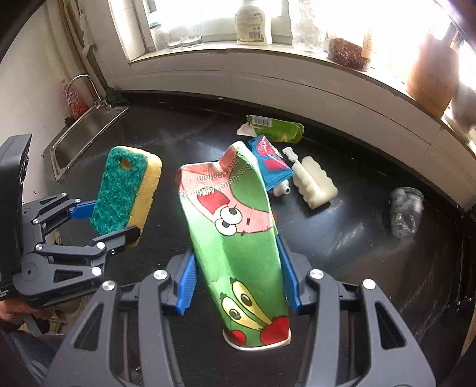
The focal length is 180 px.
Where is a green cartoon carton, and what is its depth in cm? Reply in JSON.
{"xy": [223, 198], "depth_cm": 11.8}
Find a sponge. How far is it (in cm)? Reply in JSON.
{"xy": [133, 171], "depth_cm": 14.7}
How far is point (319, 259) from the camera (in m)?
0.23
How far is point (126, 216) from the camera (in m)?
0.15
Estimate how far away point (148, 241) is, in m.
0.26
